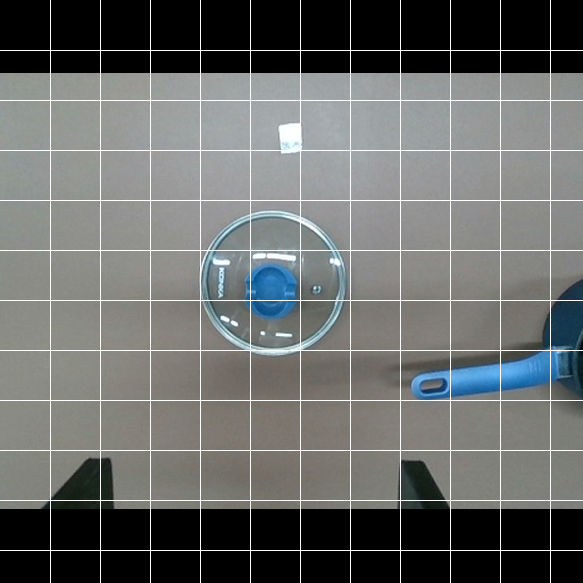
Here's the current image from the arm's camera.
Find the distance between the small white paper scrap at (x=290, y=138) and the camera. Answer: 54.7 centimetres
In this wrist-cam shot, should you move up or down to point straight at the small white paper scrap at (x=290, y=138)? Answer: up
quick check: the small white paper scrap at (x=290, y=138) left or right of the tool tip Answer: right
